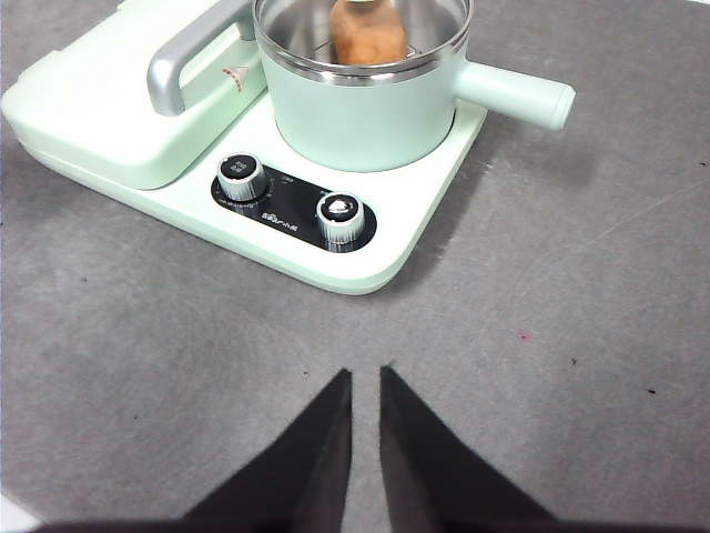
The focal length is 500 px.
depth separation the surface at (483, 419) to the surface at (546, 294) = 5.2 cm
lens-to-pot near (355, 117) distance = 34.7 cm
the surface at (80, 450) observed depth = 33.1 cm
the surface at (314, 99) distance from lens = 34.5 cm
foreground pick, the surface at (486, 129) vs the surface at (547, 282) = the surface at (547, 282)
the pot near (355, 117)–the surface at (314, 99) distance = 3.1 cm
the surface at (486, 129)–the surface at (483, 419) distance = 29.0 cm
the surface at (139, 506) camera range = 31.1 cm
